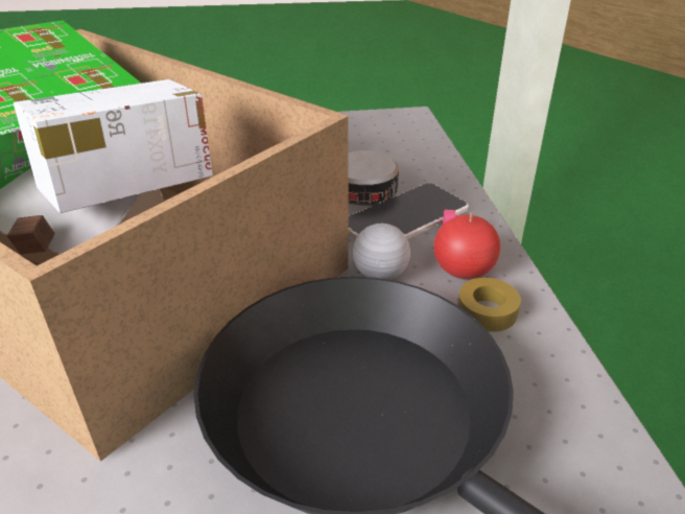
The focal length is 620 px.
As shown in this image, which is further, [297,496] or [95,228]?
[95,228]

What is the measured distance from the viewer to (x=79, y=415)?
1.444 ft

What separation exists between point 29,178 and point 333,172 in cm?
26.9

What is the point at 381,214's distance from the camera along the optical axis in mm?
728

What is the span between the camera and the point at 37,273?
1.225ft

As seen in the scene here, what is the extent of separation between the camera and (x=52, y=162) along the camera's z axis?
474 mm

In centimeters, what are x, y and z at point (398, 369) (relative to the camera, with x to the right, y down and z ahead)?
(4.8, 9.7, 53.4)

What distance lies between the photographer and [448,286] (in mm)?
632

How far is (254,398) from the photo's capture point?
0.51m

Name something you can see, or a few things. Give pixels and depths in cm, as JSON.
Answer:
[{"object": "ball", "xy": [381, 252], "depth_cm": 60.1}, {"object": "pan", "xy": [372, 411], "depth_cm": 49.7}, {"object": "can", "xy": [372, 178], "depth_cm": 74.3}]

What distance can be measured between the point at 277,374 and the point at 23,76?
14.22 inches

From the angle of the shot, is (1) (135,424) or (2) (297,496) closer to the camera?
(2) (297,496)

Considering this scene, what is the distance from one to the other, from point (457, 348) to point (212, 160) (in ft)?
1.15

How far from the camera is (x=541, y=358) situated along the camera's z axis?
54.8 cm

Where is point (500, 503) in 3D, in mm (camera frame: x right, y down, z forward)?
(98, 153, 381)

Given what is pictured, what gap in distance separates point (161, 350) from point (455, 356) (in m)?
0.24

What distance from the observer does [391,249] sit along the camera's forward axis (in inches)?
23.71
